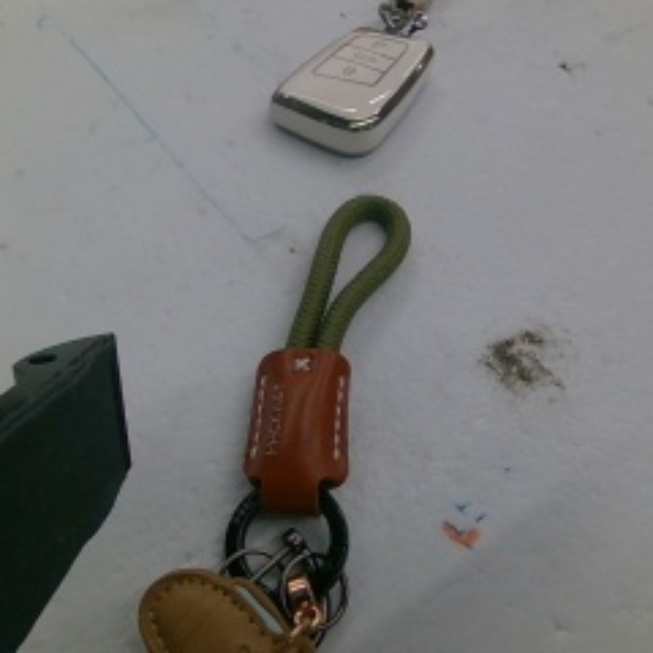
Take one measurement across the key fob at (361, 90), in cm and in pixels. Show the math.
True size ≈ 3.9 cm
Endpoints: (315, 55), (400, 119)
Size in pixels = √((400 - 315)² + (119 - 55)²) = 106 px
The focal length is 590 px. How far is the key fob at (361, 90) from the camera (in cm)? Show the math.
Depth = focal length · true size / size in pixels = 590 · 3.9 / 106 = 21.7 cm
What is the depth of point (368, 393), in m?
0.15
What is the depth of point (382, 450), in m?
0.15
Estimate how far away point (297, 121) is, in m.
0.20
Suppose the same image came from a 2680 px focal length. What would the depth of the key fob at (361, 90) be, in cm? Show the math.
Depth = focal length · true size / size in pixels = 2680 · 3.9 / 106 = 98.6 cm
